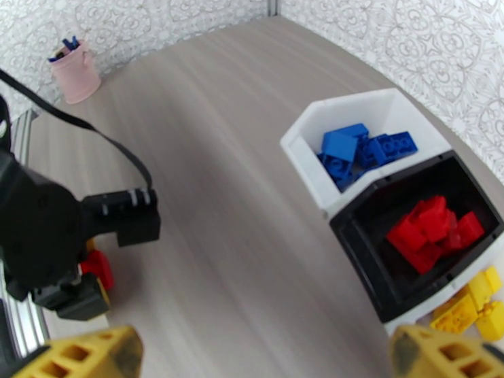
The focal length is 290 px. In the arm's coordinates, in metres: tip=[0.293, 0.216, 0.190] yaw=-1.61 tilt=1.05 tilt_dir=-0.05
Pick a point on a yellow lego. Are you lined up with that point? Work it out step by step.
Yellow lego: at (493, 322)
Spot straight below the gripper: (269, 362)
Gap right in the picture ~ 0.256 m
Gap up in the picture ~ -0.001 m
Picture right, in the arm's axes = (cos(yaw), sin(yaw)) = (cos(-1.61), sin(-1.61)) = (-0.039, -0.999)
Picture up, in the arm's axes = (-sin(yaw), cos(yaw)) = (0.999, -0.039)
Move = gap right * picture right + gap up * picture up = 0.256 * (-0.039, -0.999) + (-0.001) * (0.999, -0.039) = (-0.011, -0.256) m
New position = tip + move = (0.293, 0.216) + (-0.011, -0.256) = (0.282, -0.040) m
Distance to move = sqrt((-0.011)**2 + (-0.256)**2) = 0.256 m
Lined up (within 0.02 m)? 0.256 >= 0.02, so no
